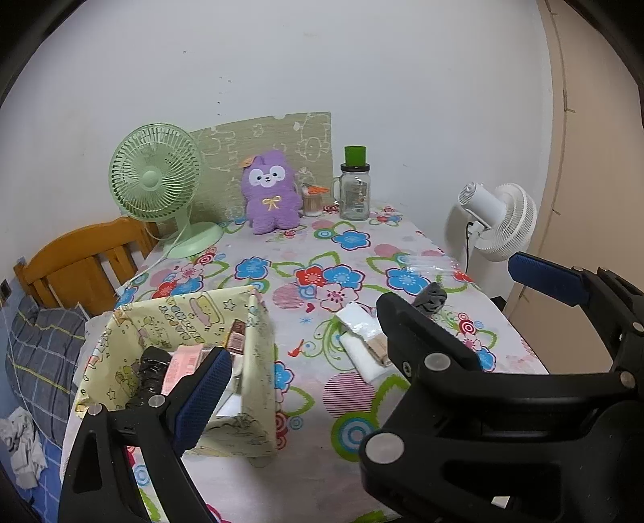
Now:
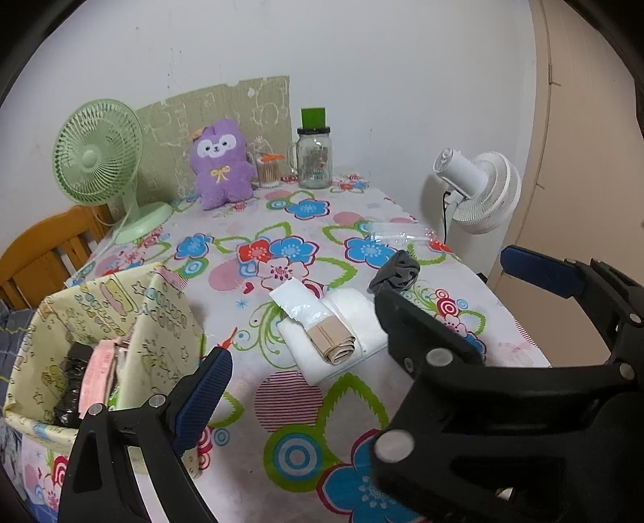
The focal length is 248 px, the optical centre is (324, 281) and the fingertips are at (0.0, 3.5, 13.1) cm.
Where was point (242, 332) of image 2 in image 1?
[309, 343]
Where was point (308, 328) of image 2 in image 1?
[367, 340]
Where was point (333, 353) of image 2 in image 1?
[385, 358]
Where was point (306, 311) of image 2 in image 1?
[366, 327]
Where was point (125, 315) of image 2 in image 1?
[209, 325]
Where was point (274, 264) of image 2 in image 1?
[329, 289]
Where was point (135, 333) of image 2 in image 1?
[247, 340]
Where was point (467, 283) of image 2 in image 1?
[484, 307]
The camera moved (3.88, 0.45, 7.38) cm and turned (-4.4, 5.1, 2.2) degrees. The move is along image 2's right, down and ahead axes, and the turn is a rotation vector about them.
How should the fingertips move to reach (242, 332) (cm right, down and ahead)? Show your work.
In image 1: (309, 343)
Lens distortion: too large to triangulate
Estimated depth ~ 24.0 cm
Right of the camera ~ -8.3 cm
Down from the camera ~ 5.2 cm
Offset = (right, down, depth) - fingertips = (-8.3, 5.2, 24.0) - (0.0, 3.5, 13.1) = (-8.3, 1.7, 10.9) cm
Would closing now pinch that exact spot? no
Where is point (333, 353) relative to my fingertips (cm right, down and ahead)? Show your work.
In image 1: (385, 358)
Lens distortion: too large to triangulate
Estimated depth ~ 18.0 cm
Right of the camera ~ 0.7 cm
Down from the camera ~ 5.4 cm
Offset = (right, down, depth) - fingertips = (0.7, 5.4, 18.0) - (0.0, 3.5, 13.1) = (0.7, 1.9, 4.9) cm
Would closing now pinch that exact spot? no
